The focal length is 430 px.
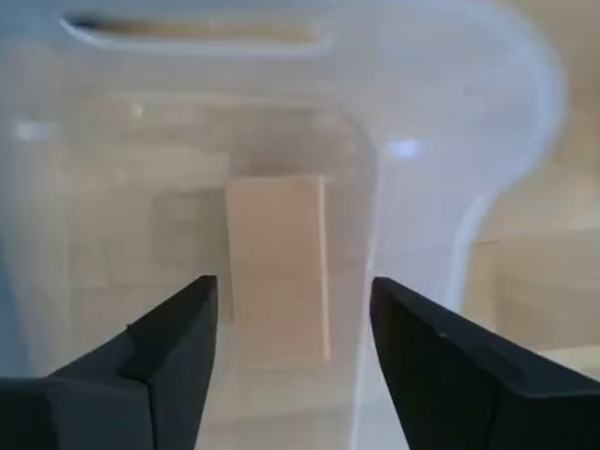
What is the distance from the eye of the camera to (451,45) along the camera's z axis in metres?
0.173

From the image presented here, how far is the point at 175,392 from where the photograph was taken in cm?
6.9

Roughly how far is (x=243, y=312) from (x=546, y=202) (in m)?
0.129

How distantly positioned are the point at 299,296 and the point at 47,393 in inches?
4.70

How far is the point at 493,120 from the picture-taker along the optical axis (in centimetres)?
17.8

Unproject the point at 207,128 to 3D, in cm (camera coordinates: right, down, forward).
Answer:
(-3.7, -3.9, 16.9)

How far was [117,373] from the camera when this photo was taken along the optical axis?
0.059m

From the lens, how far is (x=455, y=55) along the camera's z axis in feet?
0.570

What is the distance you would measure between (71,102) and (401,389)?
6.18 inches

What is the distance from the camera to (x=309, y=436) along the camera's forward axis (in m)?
0.188

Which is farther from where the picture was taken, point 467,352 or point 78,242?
point 78,242

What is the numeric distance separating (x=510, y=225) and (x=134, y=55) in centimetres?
16.5

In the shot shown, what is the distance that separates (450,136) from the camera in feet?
0.582

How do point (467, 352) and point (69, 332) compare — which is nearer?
point (467, 352)

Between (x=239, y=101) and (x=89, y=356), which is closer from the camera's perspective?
(x=89, y=356)

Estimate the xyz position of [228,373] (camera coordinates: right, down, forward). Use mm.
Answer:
(-31, 64, 181)

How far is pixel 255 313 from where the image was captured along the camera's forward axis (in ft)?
0.499
